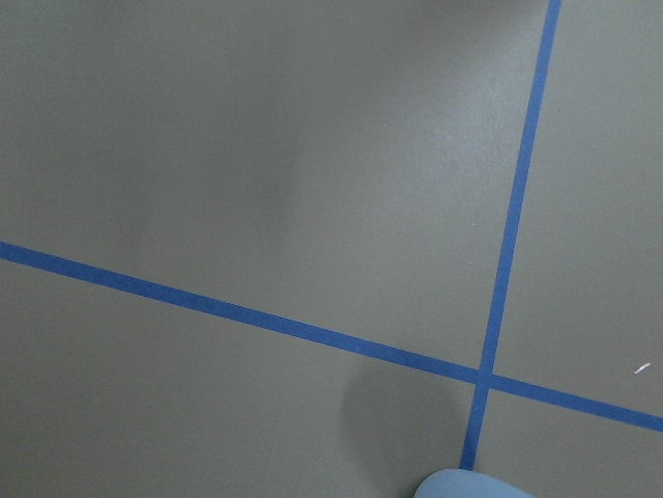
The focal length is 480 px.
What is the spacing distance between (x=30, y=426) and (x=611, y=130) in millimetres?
454

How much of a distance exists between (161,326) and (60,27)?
0.209 meters

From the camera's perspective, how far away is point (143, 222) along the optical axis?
1.020 feet

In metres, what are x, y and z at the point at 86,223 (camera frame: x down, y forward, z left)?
(-0.018, 0.305, 0.156)

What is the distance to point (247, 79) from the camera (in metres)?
0.333

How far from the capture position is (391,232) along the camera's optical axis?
336 millimetres

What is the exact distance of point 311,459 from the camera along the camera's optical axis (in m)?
0.309

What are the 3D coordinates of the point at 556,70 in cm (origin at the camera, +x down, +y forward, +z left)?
(-14.1, 37.4, -17.5)

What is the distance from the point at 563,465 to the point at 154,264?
0.310 m

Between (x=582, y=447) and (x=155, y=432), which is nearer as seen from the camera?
(x=155, y=432)

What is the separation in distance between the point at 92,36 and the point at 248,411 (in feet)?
0.877

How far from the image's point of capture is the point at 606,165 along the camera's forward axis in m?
0.370

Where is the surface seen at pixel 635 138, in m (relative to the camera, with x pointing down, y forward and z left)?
(-0.089, 0.377, -0.239)

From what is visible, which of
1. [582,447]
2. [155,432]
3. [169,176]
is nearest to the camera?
[155,432]

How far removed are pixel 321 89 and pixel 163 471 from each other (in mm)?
271

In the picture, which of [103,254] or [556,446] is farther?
[556,446]

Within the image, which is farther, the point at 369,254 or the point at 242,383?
the point at 369,254

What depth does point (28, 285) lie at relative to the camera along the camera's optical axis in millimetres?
295

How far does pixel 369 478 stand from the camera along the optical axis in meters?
0.314

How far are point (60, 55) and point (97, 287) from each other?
0.510 ft

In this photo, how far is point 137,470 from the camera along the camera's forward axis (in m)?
0.292

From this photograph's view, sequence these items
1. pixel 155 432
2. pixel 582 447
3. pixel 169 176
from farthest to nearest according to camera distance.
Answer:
1. pixel 582 447
2. pixel 169 176
3. pixel 155 432

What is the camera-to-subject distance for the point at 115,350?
299mm
